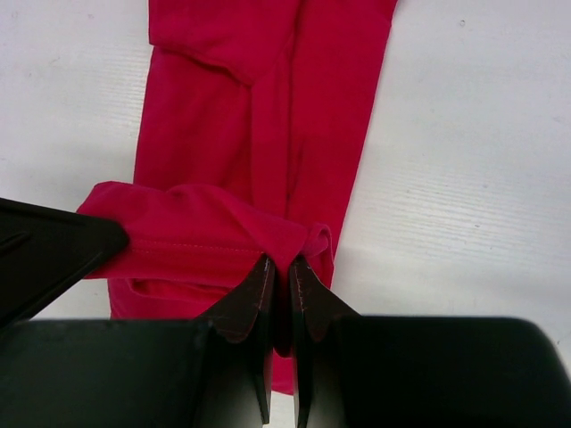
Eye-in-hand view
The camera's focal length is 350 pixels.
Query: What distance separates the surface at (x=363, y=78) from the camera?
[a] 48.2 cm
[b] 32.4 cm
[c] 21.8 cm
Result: [c] 21.8 cm
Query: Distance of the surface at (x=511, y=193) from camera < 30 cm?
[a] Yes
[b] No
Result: [a] Yes
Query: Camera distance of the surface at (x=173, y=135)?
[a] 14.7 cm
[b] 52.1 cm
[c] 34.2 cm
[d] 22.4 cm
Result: [d] 22.4 cm
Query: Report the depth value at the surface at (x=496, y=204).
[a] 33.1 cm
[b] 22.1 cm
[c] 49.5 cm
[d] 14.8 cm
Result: [b] 22.1 cm
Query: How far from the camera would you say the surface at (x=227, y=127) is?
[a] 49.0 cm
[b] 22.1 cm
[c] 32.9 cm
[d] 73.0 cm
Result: [b] 22.1 cm
